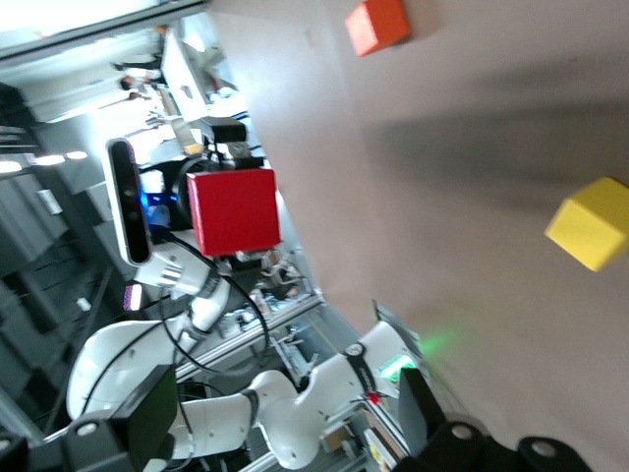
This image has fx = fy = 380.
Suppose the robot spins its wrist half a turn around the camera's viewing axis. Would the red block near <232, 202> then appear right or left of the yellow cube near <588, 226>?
Right
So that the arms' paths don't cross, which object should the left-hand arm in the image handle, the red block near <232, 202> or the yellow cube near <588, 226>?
The red block
